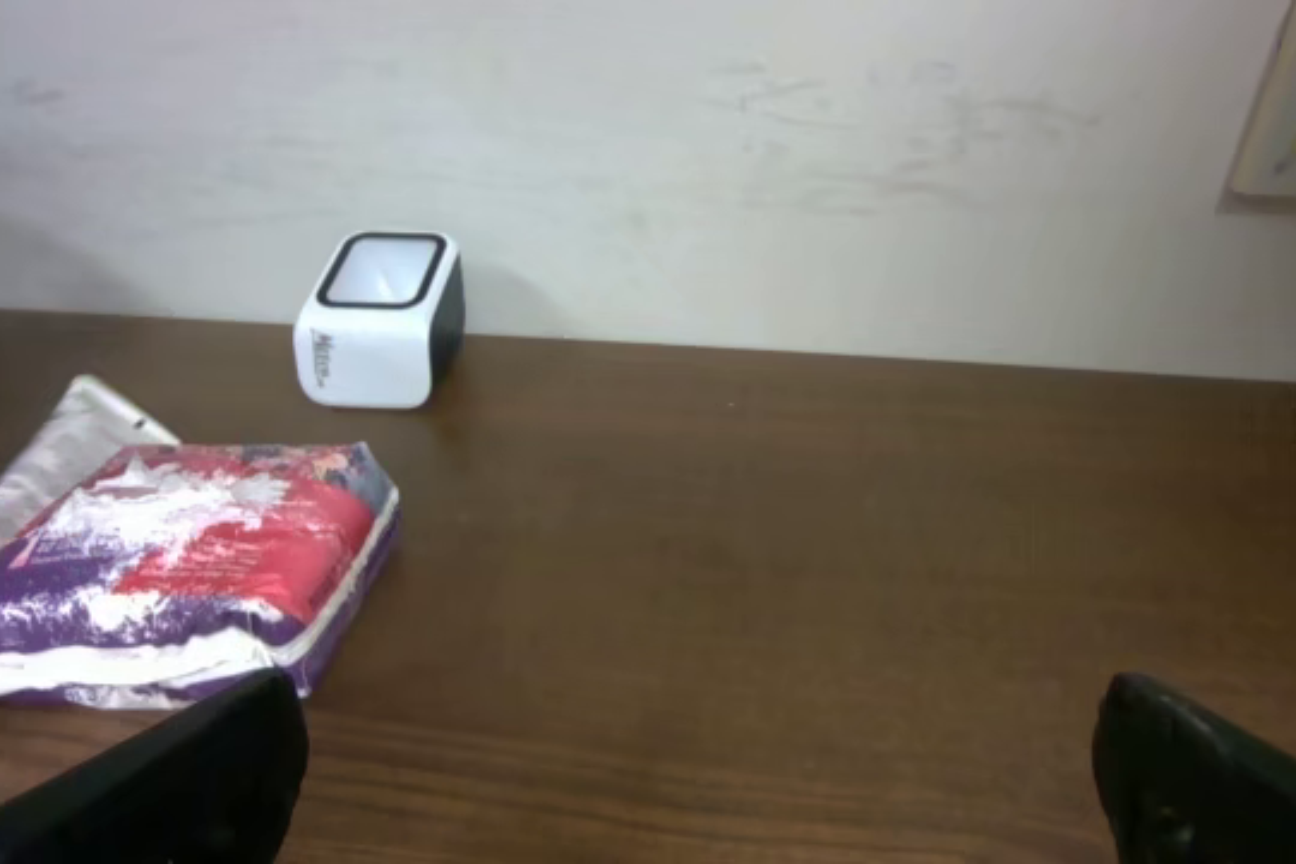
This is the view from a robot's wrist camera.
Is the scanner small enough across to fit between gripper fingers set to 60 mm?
no
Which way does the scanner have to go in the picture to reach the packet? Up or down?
down
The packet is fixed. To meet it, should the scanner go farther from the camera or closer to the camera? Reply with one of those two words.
closer
